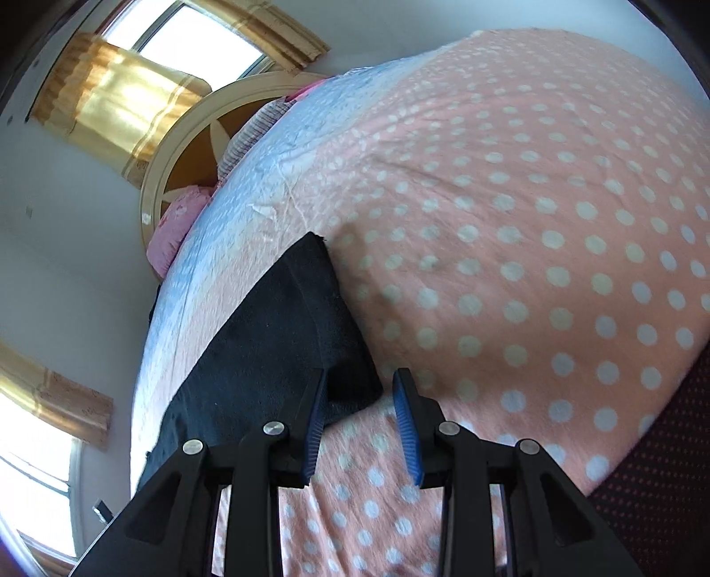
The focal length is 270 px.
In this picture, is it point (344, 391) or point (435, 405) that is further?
point (344, 391)

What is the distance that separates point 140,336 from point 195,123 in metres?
1.744

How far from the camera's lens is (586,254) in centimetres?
8.4

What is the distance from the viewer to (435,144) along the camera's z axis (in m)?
0.162

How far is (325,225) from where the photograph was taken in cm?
20.8

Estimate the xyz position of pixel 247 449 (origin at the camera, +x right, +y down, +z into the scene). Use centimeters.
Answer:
(-3.1, 4.1, 6.6)

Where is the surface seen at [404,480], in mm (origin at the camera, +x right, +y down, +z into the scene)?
(21, 78, 103)

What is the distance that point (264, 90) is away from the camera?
48.30 inches

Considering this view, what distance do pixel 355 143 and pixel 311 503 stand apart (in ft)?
1.076

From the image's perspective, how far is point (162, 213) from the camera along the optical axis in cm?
149.0

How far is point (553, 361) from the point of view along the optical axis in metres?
0.083

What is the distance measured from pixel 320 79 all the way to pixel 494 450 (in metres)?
1.915

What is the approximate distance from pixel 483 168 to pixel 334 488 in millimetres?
195

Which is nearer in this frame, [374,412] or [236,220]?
[374,412]

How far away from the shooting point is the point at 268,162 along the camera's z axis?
628 millimetres

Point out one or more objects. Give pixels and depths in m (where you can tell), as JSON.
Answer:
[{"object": "pink cover", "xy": [533, 222], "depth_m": 0.103}, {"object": "pants", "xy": [275, 337]}]

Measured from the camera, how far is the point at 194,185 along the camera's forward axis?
1.398 m
